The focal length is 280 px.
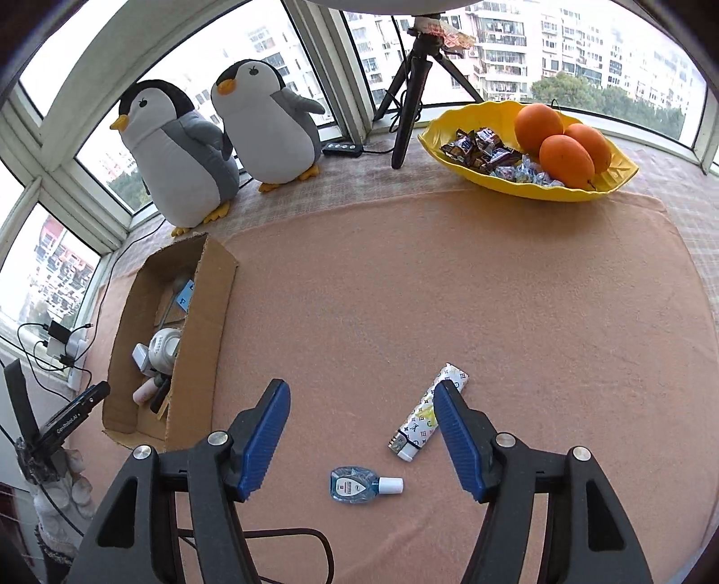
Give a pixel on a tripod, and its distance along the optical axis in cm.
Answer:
(405, 108), 27.1 cm

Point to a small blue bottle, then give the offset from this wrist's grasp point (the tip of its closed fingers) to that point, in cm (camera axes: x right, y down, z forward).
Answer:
[360,485], offset (-0.2, 9.2, 4.8)

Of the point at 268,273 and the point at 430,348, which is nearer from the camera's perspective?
the point at 430,348

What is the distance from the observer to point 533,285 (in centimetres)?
22.0

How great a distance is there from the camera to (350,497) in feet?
0.57

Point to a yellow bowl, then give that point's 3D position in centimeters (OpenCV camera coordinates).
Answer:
(530,189), at (16.3, -11.8, 21.1)

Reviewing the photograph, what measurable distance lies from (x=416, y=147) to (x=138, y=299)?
46.7 cm

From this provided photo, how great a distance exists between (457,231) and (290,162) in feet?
0.83

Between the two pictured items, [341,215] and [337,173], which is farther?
[337,173]

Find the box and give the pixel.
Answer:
[198, 342]

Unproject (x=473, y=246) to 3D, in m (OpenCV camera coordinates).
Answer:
(0.111, -0.066, 0.254)

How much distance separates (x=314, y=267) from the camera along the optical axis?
0.969 ft

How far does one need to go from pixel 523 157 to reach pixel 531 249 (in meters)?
0.12

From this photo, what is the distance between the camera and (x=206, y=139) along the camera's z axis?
1.030 ft

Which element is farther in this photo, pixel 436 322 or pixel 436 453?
pixel 436 322

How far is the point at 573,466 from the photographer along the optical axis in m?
0.05

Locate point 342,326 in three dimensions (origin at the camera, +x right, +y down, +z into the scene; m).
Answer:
(-0.017, 0.013, 0.256)

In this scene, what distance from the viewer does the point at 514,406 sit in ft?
0.60

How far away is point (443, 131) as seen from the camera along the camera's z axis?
0.29m

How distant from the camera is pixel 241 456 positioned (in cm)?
6.7

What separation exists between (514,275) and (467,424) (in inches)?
7.77

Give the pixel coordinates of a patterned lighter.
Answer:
(427, 413)
